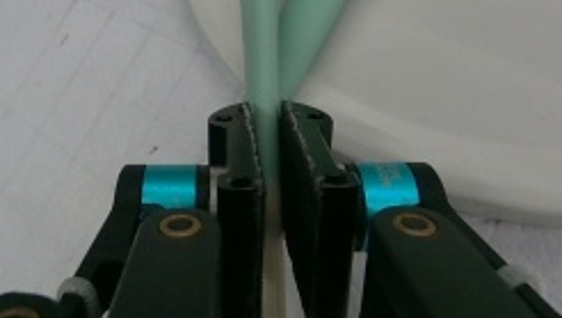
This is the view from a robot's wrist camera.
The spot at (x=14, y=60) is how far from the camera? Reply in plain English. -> The estimated depth of the spot at (x=14, y=60) from the camera is 6.5 inches.
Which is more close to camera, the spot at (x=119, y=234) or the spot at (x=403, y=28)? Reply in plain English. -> Of the spot at (x=119, y=234) and the spot at (x=403, y=28), the lower depth value goes to the spot at (x=119, y=234).
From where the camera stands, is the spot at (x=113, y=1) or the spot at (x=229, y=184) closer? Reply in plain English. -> Comparing the spot at (x=113, y=1) with the spot at (x=229, y=184), the nearer to the camera is the spot at (x=229, y=184).
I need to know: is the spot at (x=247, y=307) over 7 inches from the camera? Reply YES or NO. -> NO
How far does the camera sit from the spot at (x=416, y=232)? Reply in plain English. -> The depth of the spot at (x=416, y=232) is 2.8 inches.
